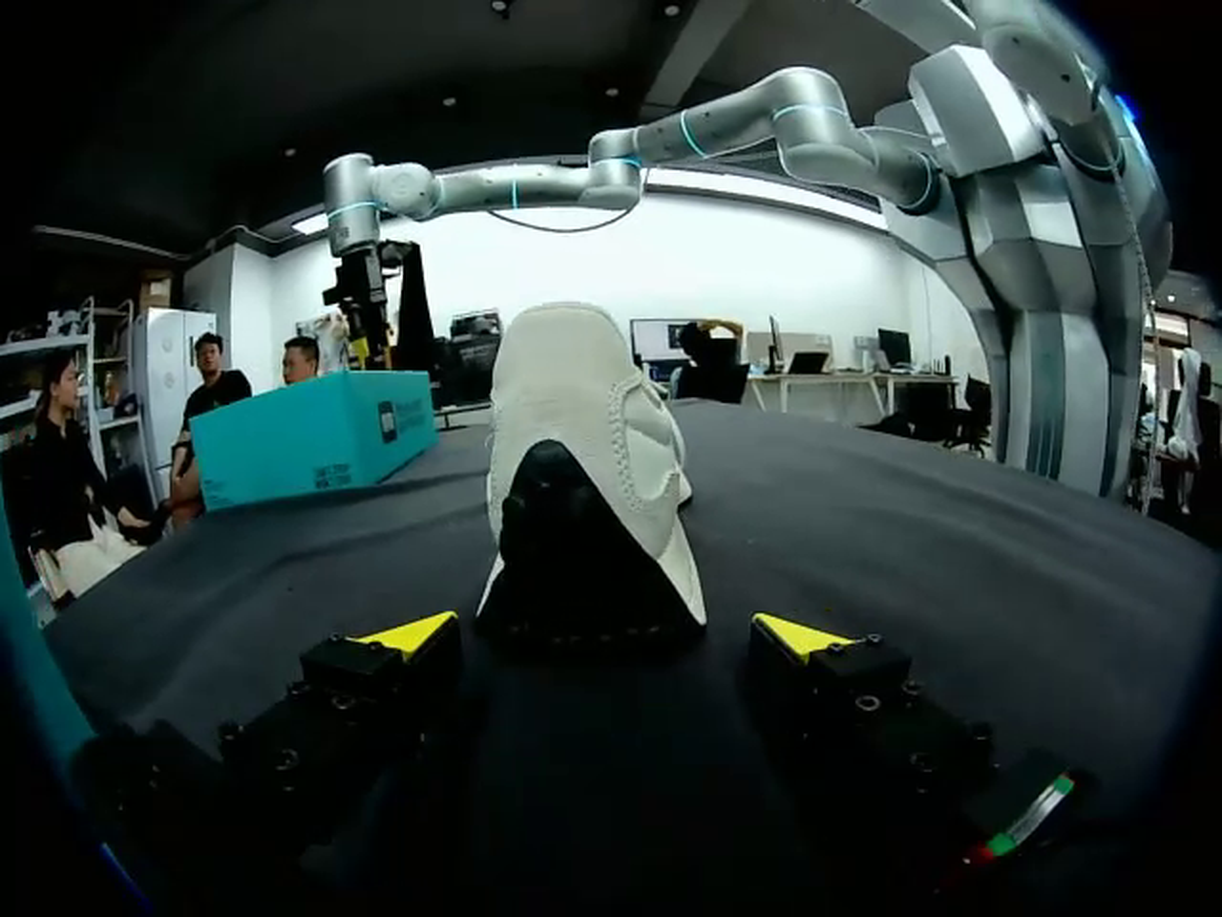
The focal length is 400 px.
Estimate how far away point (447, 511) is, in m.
0.314
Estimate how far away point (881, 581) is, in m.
0.147
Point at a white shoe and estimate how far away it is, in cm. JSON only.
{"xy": [587, 486], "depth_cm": 11.4}
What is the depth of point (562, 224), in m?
2.918
